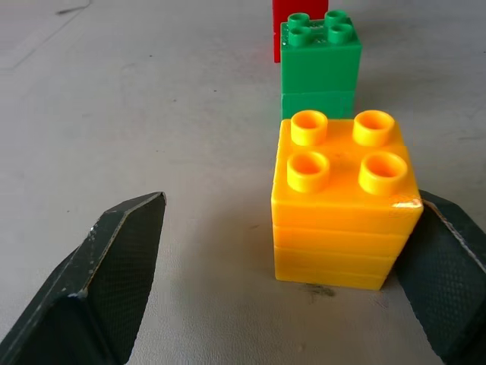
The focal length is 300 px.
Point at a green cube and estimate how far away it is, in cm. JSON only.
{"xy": [321, 49], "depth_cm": 11.3}
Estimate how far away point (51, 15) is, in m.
0.30
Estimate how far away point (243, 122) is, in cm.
14.3
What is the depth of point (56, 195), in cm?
12.3
